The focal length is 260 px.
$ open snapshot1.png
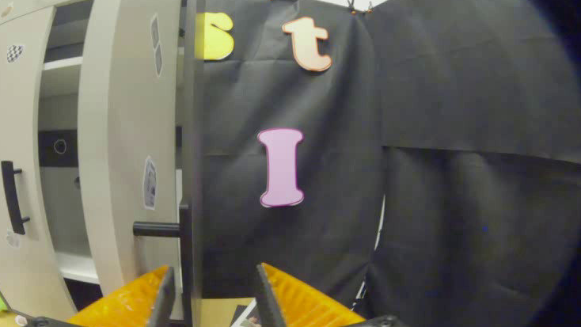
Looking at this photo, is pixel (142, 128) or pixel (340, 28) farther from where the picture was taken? It would be pixel (340, 28).
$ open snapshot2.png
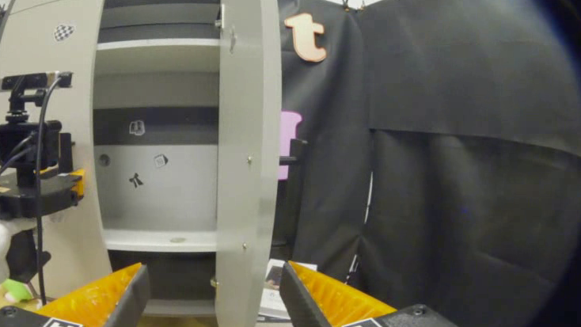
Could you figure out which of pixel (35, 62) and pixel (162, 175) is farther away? Pixel (162, 175), by depth.
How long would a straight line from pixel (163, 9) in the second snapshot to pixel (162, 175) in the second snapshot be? I'd say 54.6 cm.
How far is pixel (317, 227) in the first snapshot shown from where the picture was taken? It's 99.2 cm away.
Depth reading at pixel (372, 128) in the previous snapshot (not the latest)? The camera is 101.2 cm from pixel (372, 128) in the previous snapshot (not the latest).
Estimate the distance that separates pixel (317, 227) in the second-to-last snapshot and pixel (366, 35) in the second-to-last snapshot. Around 97.5 cm, point to point.
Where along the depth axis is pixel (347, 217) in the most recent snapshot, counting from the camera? Approximately 121.2 cm.
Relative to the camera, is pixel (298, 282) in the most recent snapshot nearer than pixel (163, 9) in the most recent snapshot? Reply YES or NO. YES.
